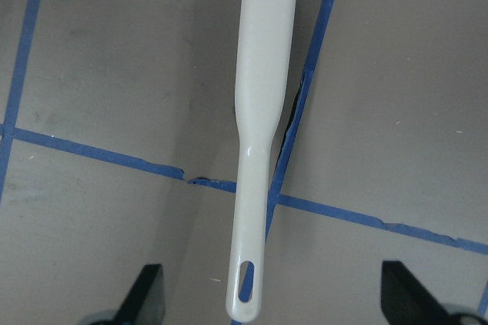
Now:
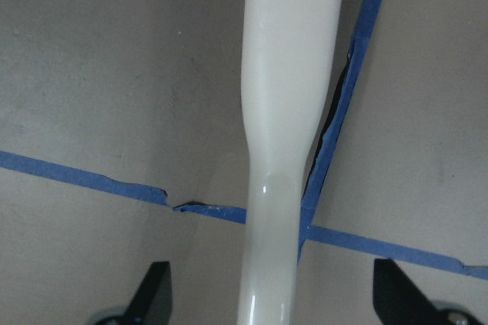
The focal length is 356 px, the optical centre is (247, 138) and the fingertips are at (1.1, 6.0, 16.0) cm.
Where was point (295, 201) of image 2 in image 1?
[266, 168]
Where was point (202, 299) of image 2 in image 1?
[205, 247]
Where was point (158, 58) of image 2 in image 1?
[181, 82]
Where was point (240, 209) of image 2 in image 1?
[232, 182]
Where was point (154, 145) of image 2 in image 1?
[176, 139]
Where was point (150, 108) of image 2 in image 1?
[174, 115]
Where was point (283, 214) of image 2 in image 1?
[259, 176]
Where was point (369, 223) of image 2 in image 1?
[317, 193]
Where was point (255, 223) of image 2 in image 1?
[241, 184]
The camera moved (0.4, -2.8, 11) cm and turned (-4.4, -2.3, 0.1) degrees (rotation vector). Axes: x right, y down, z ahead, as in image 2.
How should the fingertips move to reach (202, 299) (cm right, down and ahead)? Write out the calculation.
In image 1: (205, 247)
Lens distortion: small
Corrected for the turn = (205, 247) rotated by (4.4, 2.3, -0.1) degrees = (220, 217)
Parallax in y = 217 - 299 = -82 px
Pixels from centre = 217 - 138 = 79 px
Depth = (focal length * move down - pixels from centre * move ahead) / parallax = (356 * (-2.8) - 79 * 11) / (-82) = (-996.8 - 869) / (-82) = -1865.8 / (-82) = 22.8 cm
Right of the camera = (x - centre x) * depth / focal length = (202 - 247) * 22.8 / 356 = -2.9 cm
Down from the camera = (y - centre y) * depth / focal length = (299 - 138) * 22.8 / 356 = 10.3 cm
Offset = (right, down, depth) - fingertips = (-2.9, 10.3, 22.8) - (1.1, 6.0, 16.0) = (-4.0, 4.3, 6.8) cm
Between the fingers? no
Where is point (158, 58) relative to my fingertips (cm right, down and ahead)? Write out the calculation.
In image 1: (181, 82)
Lens distortion: small
Corrected for the turn = (181, 82) rotated by (4.4, 2.3, -0.1) degrees = (195, 54)
Parallax in x = 195 - 158 = 37 px
Pixels from centre = 195 - 247 = -52 px
Depth = (focal length * move right - pixels from centre * move ahead) / parallax = (356 * 0.4 - (-52) * 11) / 37 = (142.4 - (-572)) / 37 = 714.4 / 37 = 19.3 cm
Right of the camera = (x - centre x) * depth / focal length = (158 - 247) * 19.3 / 356 = -4.8 cm
Down from the camera = (y - centre y) * depth / focal length = (58 - 138) * 19.3 / 356 = -4.3 cm
Offset = (right, down, depth) - fingertips = (-4.8, -4.3, 19.3) - (1.1, 6.0, 16.0) = (-5.9, -10.3, 3.3) cm
Between the fingers? no
